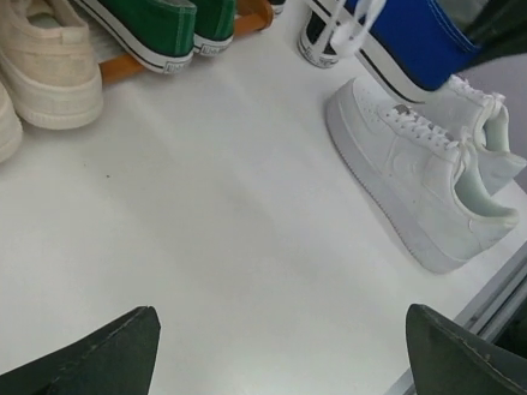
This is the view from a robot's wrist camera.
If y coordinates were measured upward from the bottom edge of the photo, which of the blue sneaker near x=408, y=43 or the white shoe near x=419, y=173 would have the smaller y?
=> the white shoe
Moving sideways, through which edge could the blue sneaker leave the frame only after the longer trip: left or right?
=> left
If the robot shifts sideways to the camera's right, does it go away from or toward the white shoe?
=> toward
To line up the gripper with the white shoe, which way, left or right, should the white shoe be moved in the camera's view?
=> left
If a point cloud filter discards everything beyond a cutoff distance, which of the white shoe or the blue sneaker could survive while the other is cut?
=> the blue sneaker
